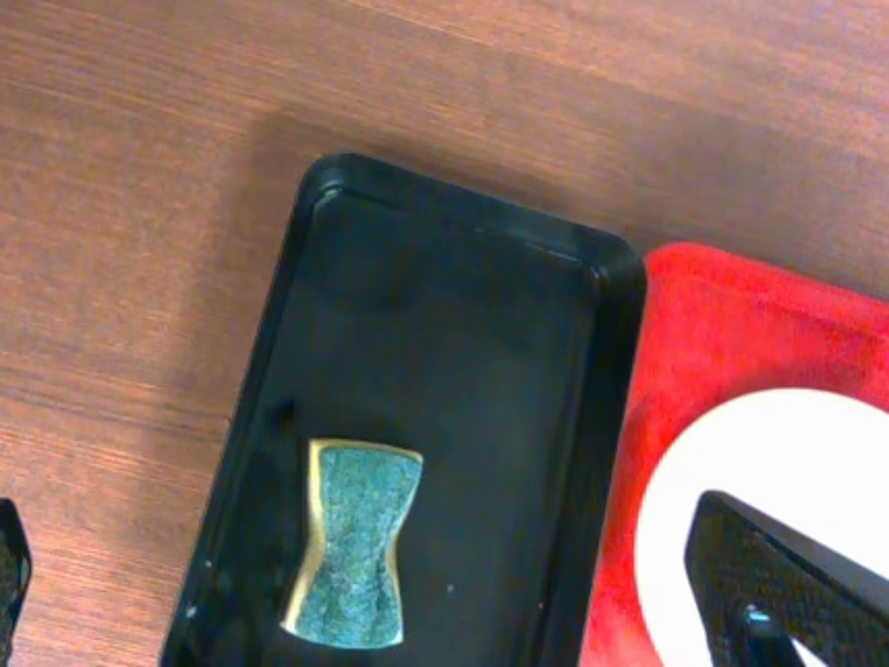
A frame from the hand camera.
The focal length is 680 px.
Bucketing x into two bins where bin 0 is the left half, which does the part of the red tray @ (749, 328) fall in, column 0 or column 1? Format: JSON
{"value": "column 1"}

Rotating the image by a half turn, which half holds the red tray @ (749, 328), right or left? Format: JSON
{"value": "left"}

